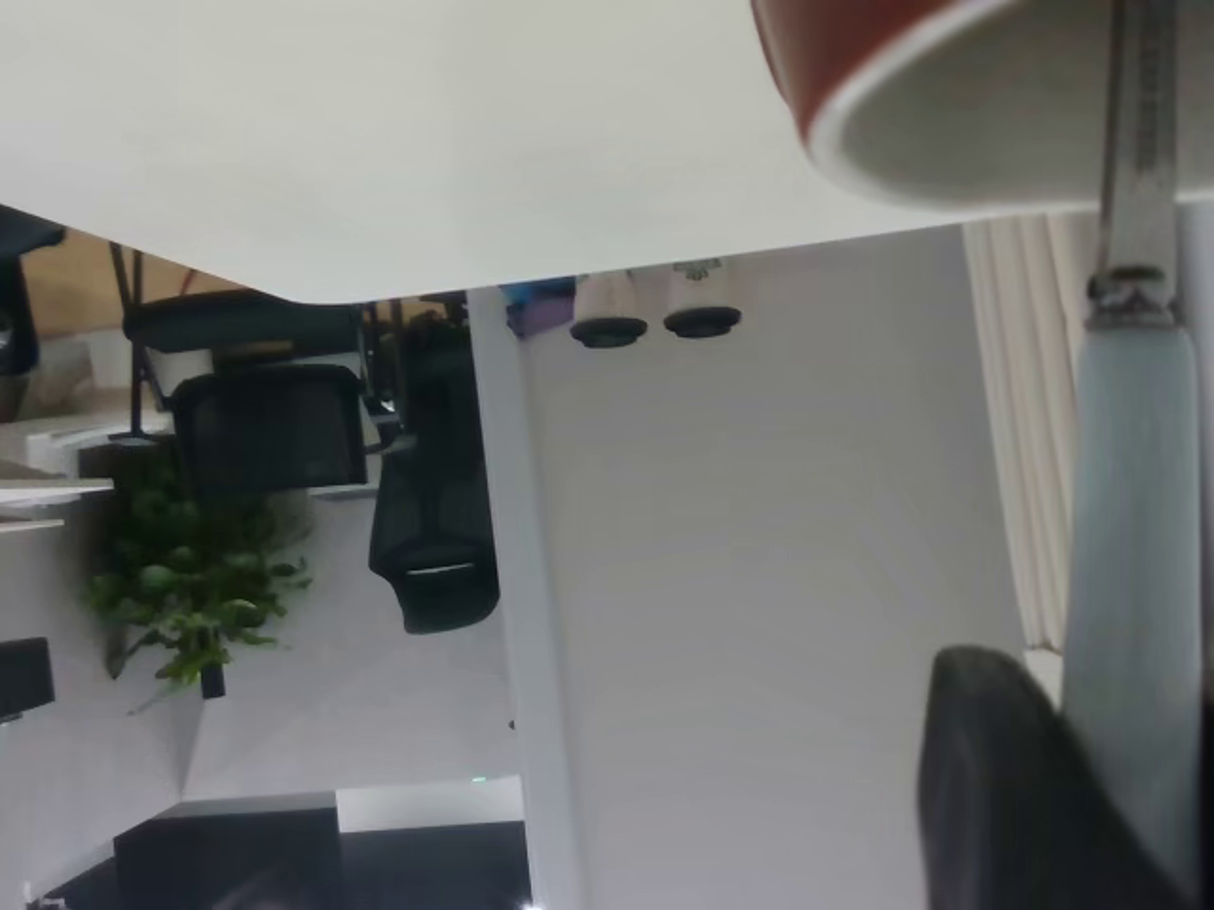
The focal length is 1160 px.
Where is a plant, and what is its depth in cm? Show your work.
Pixel: (192, 579)
Edges: (101, 552), (284, 595)
Size in the image = √((284 - 101)² + (595 - 552)²) = 188 px
Real size ≈ 86.8 cm
Distance = focal length · real size / size in the image = 1160 · 86.8 / 188 = 535.6 cm
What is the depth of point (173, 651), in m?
5.531
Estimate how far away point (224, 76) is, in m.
0.294
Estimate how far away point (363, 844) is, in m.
5.457
